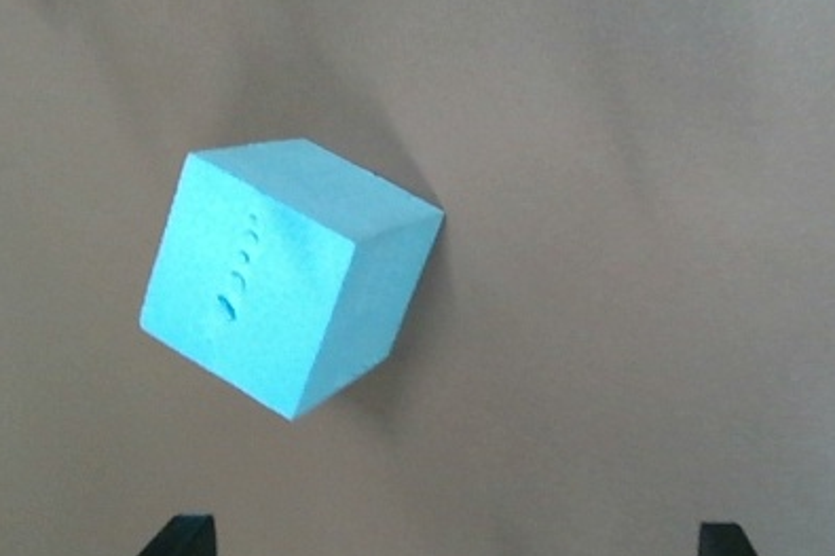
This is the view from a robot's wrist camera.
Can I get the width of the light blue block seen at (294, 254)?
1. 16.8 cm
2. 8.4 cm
2
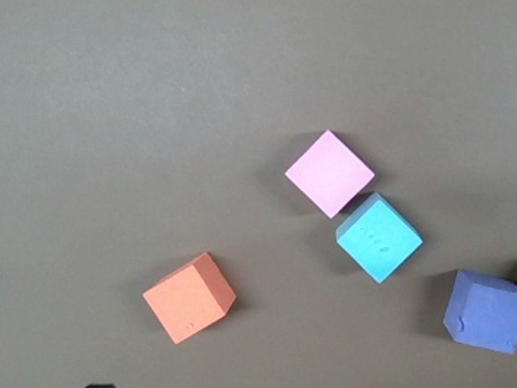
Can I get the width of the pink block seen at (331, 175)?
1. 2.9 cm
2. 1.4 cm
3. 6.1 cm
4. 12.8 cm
3
